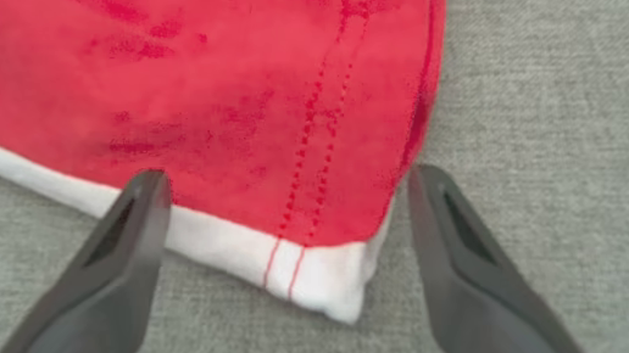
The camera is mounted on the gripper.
[request] Measure how far point (155,118) and point (597,223) are from each other. In m, please.
[reply] approx. 0.086 metres
[request] How far away from the viewer does point (600,85) sit? In m, please.
[reply] approx. 0.123 metres
[request] What's the z-distance of point (20,298) from the camera? In m, please.
[reply] approx. 0.117 metres
[request] Distance of point (155,118) from the lens? In m, please.
[reply] approx. 0.120 metres
[request] From where the camera stands, is point (199,16) or point (202,236) closer?
[reply] point (202,236)
